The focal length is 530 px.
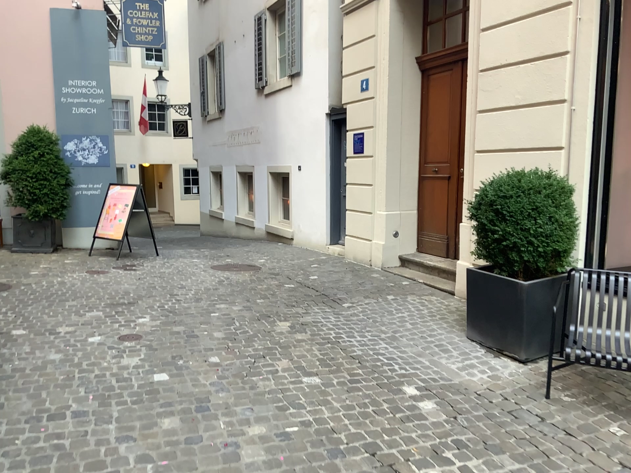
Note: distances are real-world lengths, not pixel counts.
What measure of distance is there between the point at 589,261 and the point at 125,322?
149 inches

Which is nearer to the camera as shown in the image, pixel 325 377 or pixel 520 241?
pixel 325 377

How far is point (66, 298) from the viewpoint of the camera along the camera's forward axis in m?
4.79

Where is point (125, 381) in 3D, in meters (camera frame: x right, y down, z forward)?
(-1.10, 0.87, 3.14)

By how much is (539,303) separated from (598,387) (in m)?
0.66

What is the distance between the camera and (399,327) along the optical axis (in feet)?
14.8

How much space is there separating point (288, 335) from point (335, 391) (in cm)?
103

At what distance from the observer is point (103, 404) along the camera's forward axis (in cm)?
286

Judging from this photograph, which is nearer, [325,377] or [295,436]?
[295,436]

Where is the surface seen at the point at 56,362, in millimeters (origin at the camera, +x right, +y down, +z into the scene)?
(-1607, 795, 3330)

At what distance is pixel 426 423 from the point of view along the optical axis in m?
2.91

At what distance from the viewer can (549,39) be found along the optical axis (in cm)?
431

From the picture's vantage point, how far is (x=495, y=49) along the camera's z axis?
4828mm

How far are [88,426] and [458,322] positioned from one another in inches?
127

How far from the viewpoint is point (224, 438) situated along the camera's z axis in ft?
8.51

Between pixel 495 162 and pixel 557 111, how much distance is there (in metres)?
0.74

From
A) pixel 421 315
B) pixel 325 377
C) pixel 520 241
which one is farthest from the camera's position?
pixel 421 315

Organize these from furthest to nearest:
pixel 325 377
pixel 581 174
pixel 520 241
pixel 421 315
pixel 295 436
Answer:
pixel 421 315, pixel 581 174, pixel 520 241, pixel 325 377, pixel 295 436

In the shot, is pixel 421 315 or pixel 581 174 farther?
pixel 421 315

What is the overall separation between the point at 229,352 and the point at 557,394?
2.19 m

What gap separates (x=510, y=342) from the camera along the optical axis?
3.98m

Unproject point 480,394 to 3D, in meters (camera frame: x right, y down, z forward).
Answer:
(1.08, 1.00, 3.32)

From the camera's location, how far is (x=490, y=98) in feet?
16.0
